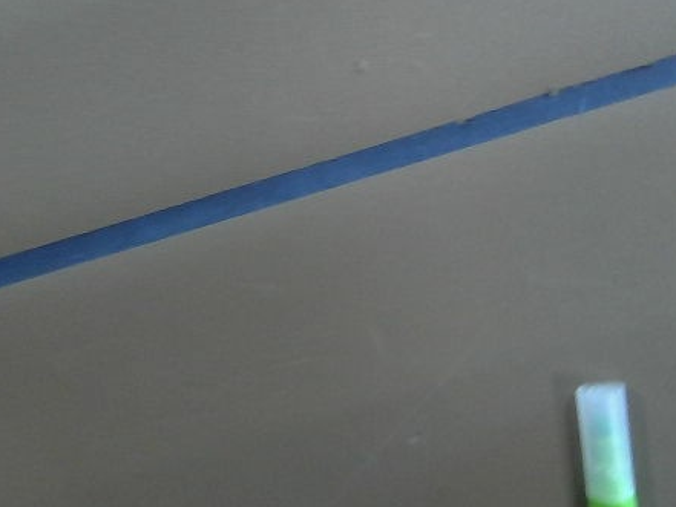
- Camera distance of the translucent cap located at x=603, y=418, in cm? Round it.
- 25 centimeters.
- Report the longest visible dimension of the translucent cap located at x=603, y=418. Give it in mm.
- 43 millimeters.
